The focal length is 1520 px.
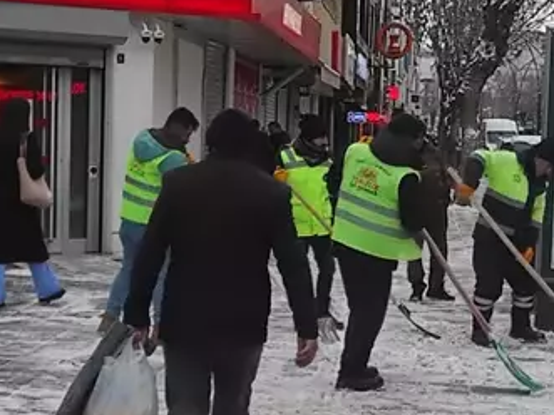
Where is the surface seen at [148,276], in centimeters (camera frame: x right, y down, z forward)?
(-49, 26, 574)

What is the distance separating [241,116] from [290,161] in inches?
233

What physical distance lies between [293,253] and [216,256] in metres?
0.38

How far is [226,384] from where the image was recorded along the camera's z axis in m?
5.75

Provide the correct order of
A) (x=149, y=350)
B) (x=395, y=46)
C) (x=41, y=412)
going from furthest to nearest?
(x=395, y=46)
(x=41, y=412)
(x=149, y=350)

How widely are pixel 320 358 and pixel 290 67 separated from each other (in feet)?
60.7

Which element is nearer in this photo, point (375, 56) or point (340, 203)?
point (340, 203)

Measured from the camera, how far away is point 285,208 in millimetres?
5754

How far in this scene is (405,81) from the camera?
67367mm

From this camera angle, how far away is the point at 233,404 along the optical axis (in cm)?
580

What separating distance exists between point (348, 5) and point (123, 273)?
112ft

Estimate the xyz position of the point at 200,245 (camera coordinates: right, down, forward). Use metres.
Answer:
(-0.28, 0.14, 5.63)

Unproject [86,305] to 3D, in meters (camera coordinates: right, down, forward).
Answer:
(-1.57, 0.81, 12.56)

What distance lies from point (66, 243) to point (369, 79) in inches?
1273

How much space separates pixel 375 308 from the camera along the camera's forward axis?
352 inches

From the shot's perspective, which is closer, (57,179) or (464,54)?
(57,179)

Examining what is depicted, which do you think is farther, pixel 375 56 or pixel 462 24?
pixel 375 56

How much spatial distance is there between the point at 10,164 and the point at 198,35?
8302mm

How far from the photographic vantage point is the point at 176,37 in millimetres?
18530

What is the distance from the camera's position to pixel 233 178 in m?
5.69

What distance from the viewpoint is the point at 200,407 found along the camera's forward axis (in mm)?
5739

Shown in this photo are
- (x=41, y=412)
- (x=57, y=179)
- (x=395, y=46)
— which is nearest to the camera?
(x=41, y=412)

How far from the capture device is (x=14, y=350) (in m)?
10.0
